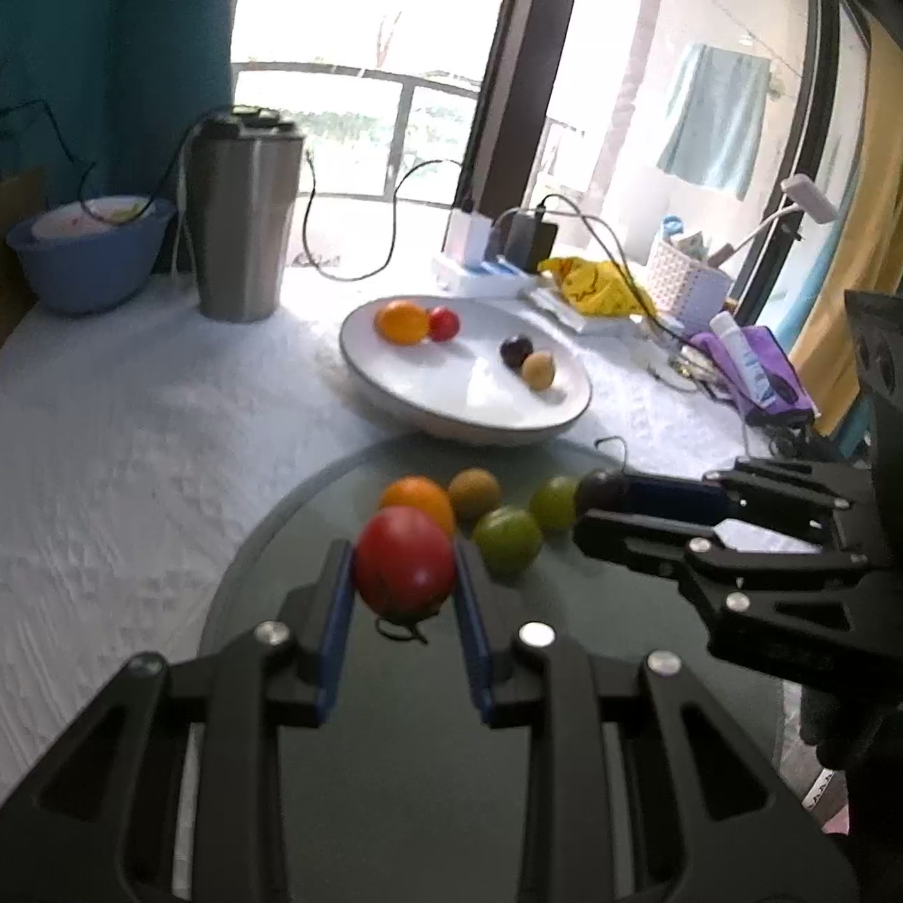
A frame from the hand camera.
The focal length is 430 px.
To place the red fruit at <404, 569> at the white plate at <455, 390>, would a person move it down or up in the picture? Up
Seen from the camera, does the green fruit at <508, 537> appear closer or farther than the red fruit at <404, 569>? Farther
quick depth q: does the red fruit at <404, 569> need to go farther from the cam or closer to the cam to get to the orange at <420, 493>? Farther
